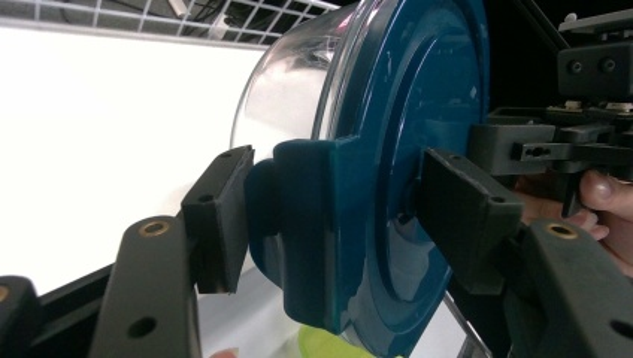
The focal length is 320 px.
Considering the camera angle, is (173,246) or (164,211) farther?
(164,211)

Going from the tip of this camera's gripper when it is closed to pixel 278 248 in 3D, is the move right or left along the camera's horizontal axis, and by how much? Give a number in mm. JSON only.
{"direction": "left", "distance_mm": 22}

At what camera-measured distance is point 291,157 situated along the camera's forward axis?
84mm

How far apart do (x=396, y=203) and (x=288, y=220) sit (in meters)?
0.038

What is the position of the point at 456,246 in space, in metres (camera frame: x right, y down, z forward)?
(0.039, 0.019, 0.089)

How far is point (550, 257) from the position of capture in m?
0.062

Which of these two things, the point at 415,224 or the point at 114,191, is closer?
the point at 415,224

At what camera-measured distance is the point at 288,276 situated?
0.309 ft

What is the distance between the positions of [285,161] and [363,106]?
1.01 inches

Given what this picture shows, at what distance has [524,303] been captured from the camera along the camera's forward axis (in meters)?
0.068

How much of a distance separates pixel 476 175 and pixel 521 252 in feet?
0.075

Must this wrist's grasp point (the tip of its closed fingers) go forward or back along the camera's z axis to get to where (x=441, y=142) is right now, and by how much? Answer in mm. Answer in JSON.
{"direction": "forward", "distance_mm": 26}

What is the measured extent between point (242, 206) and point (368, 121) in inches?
1.69

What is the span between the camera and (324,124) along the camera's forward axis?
0.093 meters

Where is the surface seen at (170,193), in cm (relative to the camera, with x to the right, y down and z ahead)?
(-16.1, 1.7, 36.0)

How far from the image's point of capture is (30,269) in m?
0.257

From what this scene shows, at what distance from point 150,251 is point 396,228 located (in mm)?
77

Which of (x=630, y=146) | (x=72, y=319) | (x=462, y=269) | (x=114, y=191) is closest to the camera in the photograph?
(x=72, y=319)

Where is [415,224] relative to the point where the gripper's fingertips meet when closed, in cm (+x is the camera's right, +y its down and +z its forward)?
(2.9, 1.2, 1.5)

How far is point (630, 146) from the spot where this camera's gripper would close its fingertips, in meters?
0.143

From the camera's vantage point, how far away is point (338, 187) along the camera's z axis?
0.081m

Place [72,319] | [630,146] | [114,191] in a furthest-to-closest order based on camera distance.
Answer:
[114,191] > [630,146] > [72,319]

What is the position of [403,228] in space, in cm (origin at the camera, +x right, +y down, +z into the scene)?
(3.2, 1.8, 11.8)

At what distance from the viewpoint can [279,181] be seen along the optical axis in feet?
0.286

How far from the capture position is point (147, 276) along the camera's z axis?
2.32 inches

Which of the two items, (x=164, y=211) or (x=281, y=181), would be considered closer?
(x=281, y=181)
